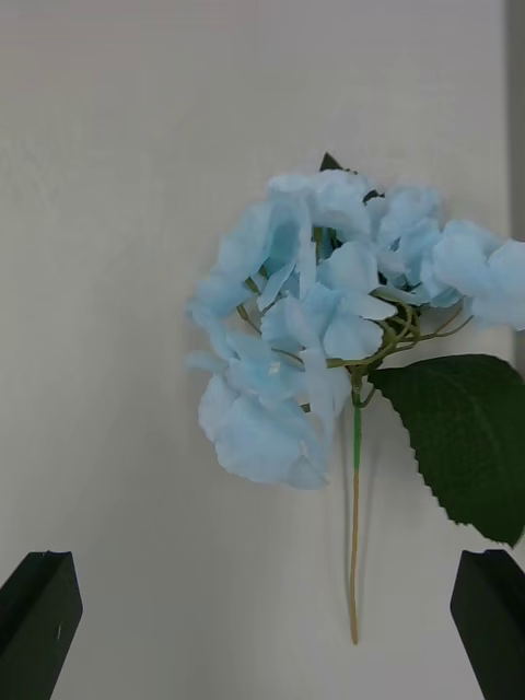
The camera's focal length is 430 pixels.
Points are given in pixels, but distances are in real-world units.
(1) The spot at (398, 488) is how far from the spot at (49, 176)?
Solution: My estimate is 28.4 cm.
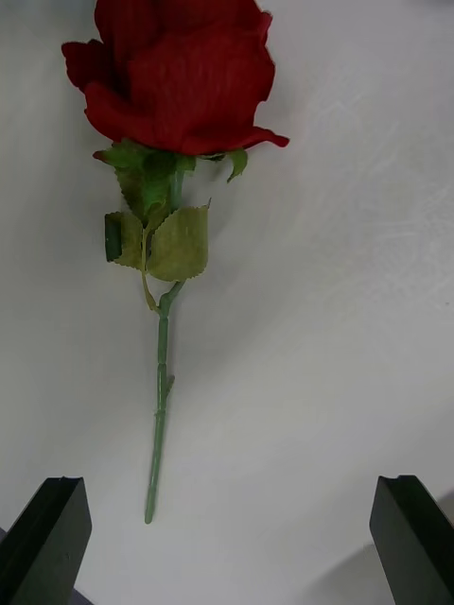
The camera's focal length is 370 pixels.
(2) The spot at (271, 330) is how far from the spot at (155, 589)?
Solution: My estimate is 23.5 cm.
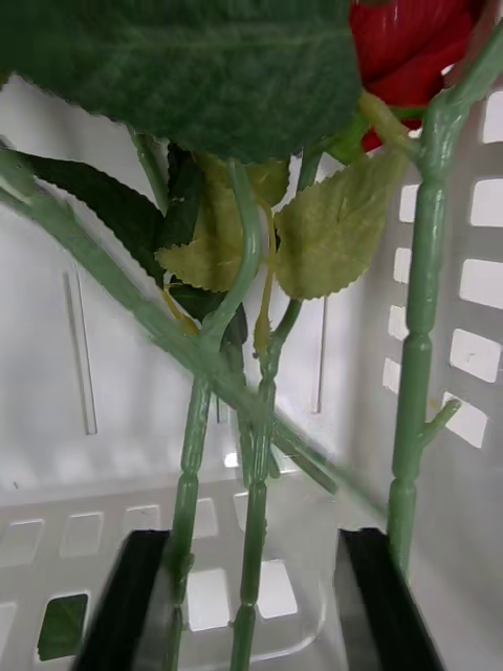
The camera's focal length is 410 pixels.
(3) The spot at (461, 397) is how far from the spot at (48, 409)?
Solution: My estimate is 16.8 cm.
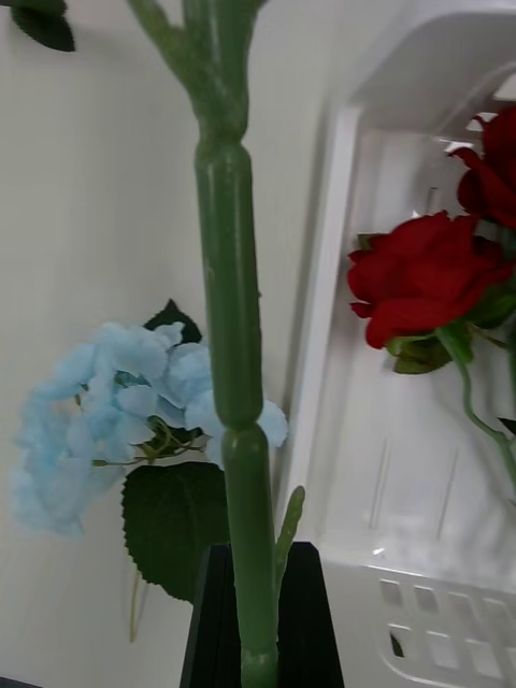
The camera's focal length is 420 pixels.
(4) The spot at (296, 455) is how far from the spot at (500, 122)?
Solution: My estimate is 23.1 cm.
